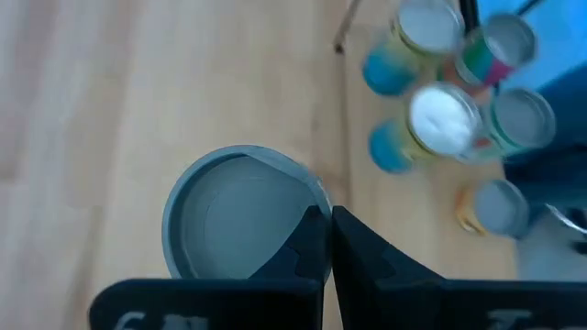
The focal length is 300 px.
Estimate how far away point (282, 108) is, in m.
0.392
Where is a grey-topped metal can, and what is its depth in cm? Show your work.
Position in the image: (518, 131)
Edge pixels: (495, 97), (511, 154)
Apparent size = sqrt((511 - 495)^2 + (154 - 97)^2) = 59 px
Actual size: about 5.9 cm
Distance = focal length * actual size / apparent size = 300 * 5.9 / 59 = 30.0 cm
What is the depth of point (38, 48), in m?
0.358
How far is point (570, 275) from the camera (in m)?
1.295
